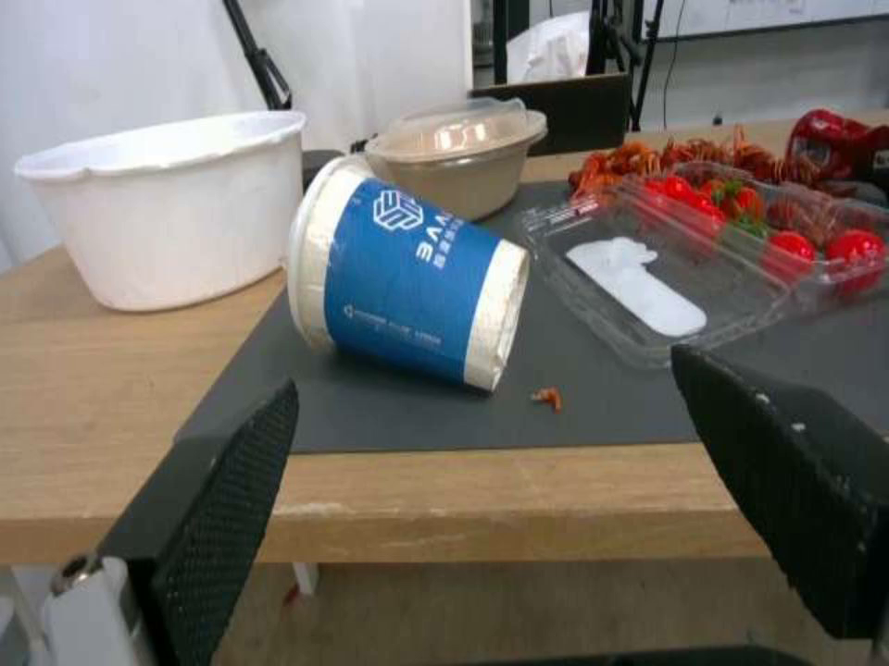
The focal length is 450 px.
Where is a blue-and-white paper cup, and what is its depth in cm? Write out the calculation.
Pixel: (396, 280)
Opposite edges: (290, 241), (522, 298)
Apparent size = √((522 − 290)² + (298 − 241)²) = 239 px
True size ≈ 13.1 cm
Depth = focal length × true size ÷ apparent size = 450 × 13.1 ÷ 239 = 24.7 cm
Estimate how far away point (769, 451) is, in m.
0.083
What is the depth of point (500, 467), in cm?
20.3
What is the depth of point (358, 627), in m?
1.020
